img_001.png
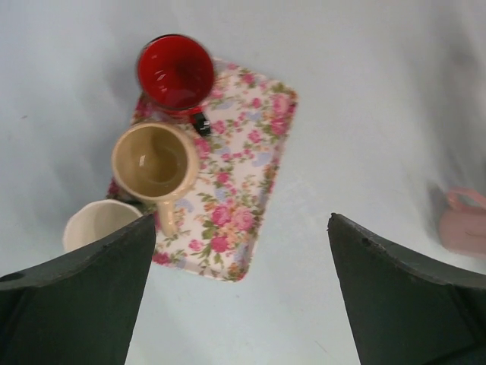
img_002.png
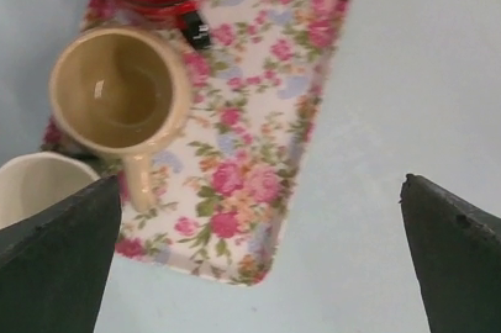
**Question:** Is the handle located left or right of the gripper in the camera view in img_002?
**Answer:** left

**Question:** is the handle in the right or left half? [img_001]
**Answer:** left

